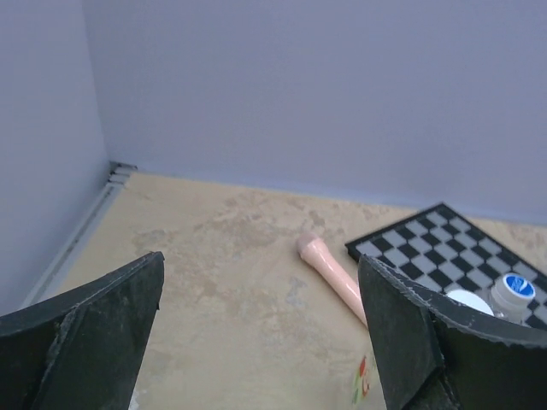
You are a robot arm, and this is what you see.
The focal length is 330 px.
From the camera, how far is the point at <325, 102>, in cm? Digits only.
64.6
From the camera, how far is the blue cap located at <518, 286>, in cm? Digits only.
31.8
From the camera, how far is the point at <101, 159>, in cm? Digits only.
69.5
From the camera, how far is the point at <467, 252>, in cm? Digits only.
64.1
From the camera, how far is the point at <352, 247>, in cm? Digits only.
60.3
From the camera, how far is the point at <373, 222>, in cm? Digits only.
70.3
